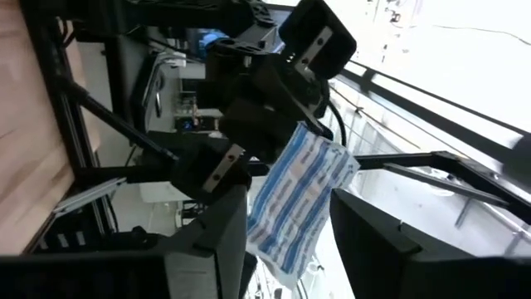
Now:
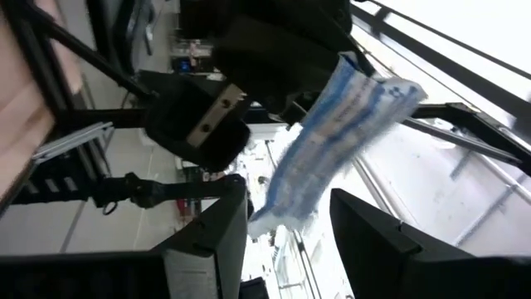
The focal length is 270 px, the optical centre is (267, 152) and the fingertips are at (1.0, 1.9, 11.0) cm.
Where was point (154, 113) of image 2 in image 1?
[179, 167]
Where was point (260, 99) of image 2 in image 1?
[257, 154]
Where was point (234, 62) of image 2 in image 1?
[236, 129]
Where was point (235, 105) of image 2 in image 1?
[237, 158]
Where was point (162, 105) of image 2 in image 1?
[185, 161]
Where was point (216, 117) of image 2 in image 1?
[224, 168]
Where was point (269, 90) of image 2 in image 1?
[262, 148]
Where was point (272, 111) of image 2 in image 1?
[266, 162]
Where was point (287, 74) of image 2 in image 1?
[276, 137]
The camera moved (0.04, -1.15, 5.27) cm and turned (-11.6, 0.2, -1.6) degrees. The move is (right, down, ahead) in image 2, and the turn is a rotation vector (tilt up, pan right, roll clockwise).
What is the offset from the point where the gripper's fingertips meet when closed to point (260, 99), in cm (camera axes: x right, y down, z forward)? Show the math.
Same point in image 1: (257, 154)
Lens distortion: small
Without the rotation = (257, 154) rotated by (11.6, -0.2, 1.6) degrees = (257, 98)
Shift in x = 257 - 260 = -3 px, too small to triangulate
Estimated depth ≈ 15.6 cm
Right of the camera = (x - centre x) * depth / focal length = (260 - 267) * 15.6 / 270 = -0.4 cm
Down from the camera = (y - centre y) * depth / focal length = (99 - 152) * 15.6 / 270 = -3.1 cm
Offset = (right, down, depth) - fingertips = (-0.4, -3.1, 15.6) - (1.0, 1.9, 11.0) = (-1.4, -5.0, 4.6) cm
Between the fingers? no
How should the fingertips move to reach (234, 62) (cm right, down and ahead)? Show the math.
Same point in image 1: (236, 129)
Lens distortion: small
Without the rotation = (236, 129) rotated by (11.6, -0.2, 1.6) degrees = (235, 71)
Shift in y = 71 - 62 = 9 px, too small to triangulate
Estimated depth ≈ 14.0 cm
Right of the camera = (x - centre x) * depth / focal length = (234 - 267) * 14.0 / 270 = -1.7 cm
Down from the camera = (y - centre y) * depth / focal length = (62 - 152) * 14.0 / 270 = -4.7 cm
Offset = (right, down, depth) - fingertips = (-1.7, -4.7, 14.0) - (1.0, 1.9, 11.0) = (-2.7, -6.6, 3.0) cm
Between the fingers? no
